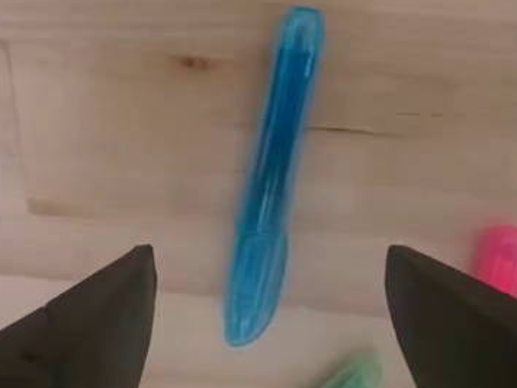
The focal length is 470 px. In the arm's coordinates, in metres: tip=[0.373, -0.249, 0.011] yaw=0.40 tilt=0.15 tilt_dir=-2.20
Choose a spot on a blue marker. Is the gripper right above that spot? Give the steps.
Blue marker: at (260, 249)
Spot straight below the gripper: (276, 244)
Error right in the picture ~ -0.004 m
Error up in the picture ~ -0.002 m
Picture right, in the arm's axes = (cos(yaw), sin(yaw)) = (cos(0.40), sin(0.40)) = (0.921, 0.389)
Picture up, in the arm's axes = (-sin(yaw), cos(yaw)) = (-0.389, 0.921)
Move = error right * picture right + error up * picture up = -0.004 * (0.921, 0.389) + (-0.002) * (-0.389, 0.921) = (-0.003, -0.003) m
Goal = tip + move = (0.373, -0.249) + (-0.003, -0.003) = (0.370, -0.252) m
Distance to move = sqrt((-0.003)**2 + (-0.003)**2) = 0.004 m
Lined up (within 0.02 m)? 0.004 < 0.02, so yes
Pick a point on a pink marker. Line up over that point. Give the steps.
Pink marker: at (503, 257)
Spot straight below the gripper: (276, 244)
Error right in the picture ~ 0.057 m
Error up in the picture ~ -0.004 m
Picture right, in the arm's axes = (cos(yaw), sin(yaw)) = (cos(0.40), sin(0.40)) = (0.921, 0.389)
Picture up, in the arm's axes = (-sin(yaw), cos(yaw)) = (-0.389, 0.921)
Move = error right * picture right + error up * picture up = 0.057 * (0.921, 0.389) + (-0.004) * (-0.389, 0.921) = (0.054, 0.018) m
Goal = tip + move = (0.373, -0.249) + (0.054, 0.018) = (0.427, -0.231) m
Distance to move = sqrt(0.054**2 + 0.018**2) = 0.057 m
Lined up already (within 0.02 m)? 0.057 >= 0.02, so no
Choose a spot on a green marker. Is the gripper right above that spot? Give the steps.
Green marker: at (352, 385)
Spot straight below the gripper: (276, 244)
Error right in the picture ~ 0.025 m
Error up in the picture ~ -0.052 m
Picture right, in the arm's axes = (cos(yaw), sin(yaw)) = (cos(0.40), sin(0.40)) = (0.921, 0.389)
Picture up, in the arm's axes = (-sin(yaw), cos(yaw)) = (-0.389, 0.921)
Move = error right * picture right + error up * picture up = 0.025 * (0.921, 0.389) + (-0.052) * (-0.389, 0.921) = (0.043, -0.038) m
Goal = tip + move = (0.373, -0.249) + (0.043, -0.038) = (0.416, -0.287) m
Distance to move = sqrt(0.043**2 + (-0.038)**2) = 0.057 m
Lined up (within 0.02 m)? 0.057 >= 0.02, so no
